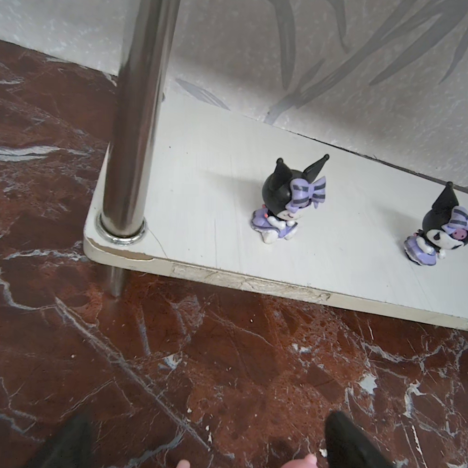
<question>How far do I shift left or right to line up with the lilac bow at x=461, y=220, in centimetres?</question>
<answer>Roughly 19.4 centimetres to the right for the lilac bow at x=461, y=220.</answer>
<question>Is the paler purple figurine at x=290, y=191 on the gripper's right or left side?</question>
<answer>Right, I think.</answer>
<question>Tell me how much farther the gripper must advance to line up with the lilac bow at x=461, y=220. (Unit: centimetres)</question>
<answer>The lilac bow at x=461, y=220 is 16.1 centimetres ahead.</answer>
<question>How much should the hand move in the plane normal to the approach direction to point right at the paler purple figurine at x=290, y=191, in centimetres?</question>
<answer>The in-plane displacement from the gripper axis to the paler purple figurine at x=290, y=191 amounts to 5.1 centimetres to the right and 3.0 centimetres up.</answer>
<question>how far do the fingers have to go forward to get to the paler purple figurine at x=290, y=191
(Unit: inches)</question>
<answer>It's 5.2 inches.</answer>
